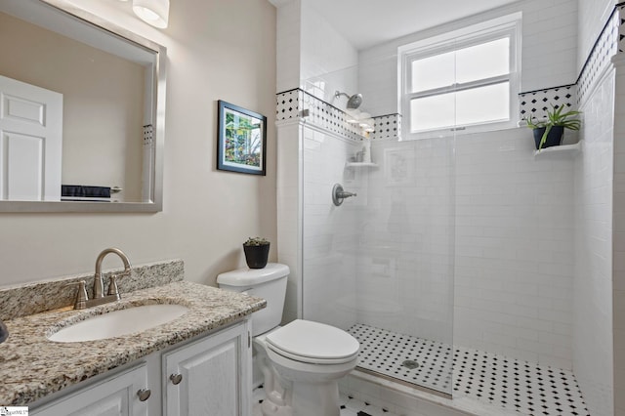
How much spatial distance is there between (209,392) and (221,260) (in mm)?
877

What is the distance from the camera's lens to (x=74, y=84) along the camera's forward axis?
4.07 feet

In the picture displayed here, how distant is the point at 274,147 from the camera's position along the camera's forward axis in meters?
2.28

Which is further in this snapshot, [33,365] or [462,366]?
[462,366]

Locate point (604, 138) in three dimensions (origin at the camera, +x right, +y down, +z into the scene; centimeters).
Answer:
(134, -32, 142)

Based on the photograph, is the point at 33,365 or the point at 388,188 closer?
the point at 33,365

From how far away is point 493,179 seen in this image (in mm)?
2379

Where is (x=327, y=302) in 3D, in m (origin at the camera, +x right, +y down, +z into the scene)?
(0.12, 0.73, 2.37)

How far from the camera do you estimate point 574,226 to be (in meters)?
2.10

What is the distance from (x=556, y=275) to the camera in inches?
85.7

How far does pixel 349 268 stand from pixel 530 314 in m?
1.36

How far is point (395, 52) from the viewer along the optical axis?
2.79 m

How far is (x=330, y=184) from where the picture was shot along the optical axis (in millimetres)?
2334

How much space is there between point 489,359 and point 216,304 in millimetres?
2147

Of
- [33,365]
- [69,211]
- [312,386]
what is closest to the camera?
[33,365]

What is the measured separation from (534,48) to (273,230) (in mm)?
2336

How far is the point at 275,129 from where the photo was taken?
228 centimetres

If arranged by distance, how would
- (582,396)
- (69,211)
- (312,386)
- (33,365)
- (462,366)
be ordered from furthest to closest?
(462,366) > (582,396) > (312,386) > (69,211) > (33,365)

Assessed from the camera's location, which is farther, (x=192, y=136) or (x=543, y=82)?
(x=543, y=82)

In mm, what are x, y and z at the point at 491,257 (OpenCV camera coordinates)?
(1397, 384, 2398)

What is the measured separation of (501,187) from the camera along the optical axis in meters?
2.35

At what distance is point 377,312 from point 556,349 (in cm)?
125

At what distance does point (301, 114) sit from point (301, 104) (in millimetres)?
86
